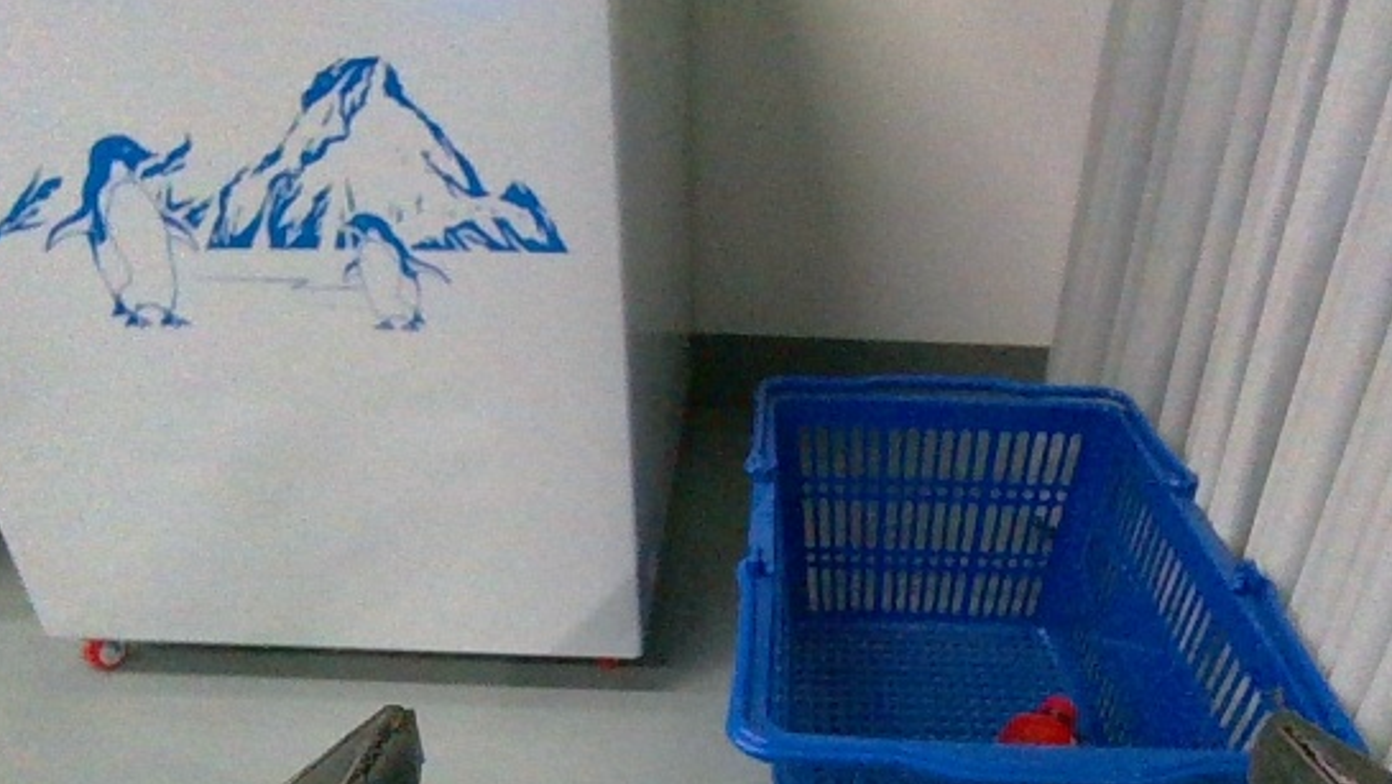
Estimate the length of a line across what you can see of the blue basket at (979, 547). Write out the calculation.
Actual span ≈ 33.4 cm
Edge pixels: (738, 662), (1334, 699)
Span in the image = √((1334 − 738)² + (699 − 662)²) = 597 px
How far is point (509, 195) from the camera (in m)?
0.671
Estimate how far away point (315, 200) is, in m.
0.669
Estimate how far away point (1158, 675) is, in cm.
75.8
